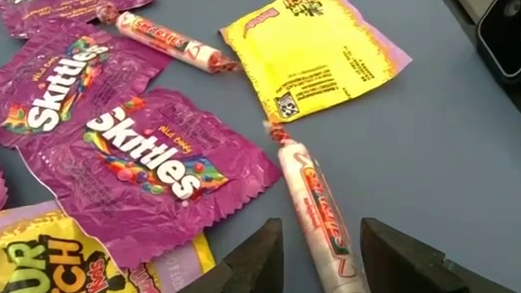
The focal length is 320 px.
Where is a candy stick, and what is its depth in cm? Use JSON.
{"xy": [319, 218], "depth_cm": 11.5}
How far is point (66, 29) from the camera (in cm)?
17.6
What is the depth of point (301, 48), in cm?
16.6
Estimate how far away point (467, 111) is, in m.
0.158
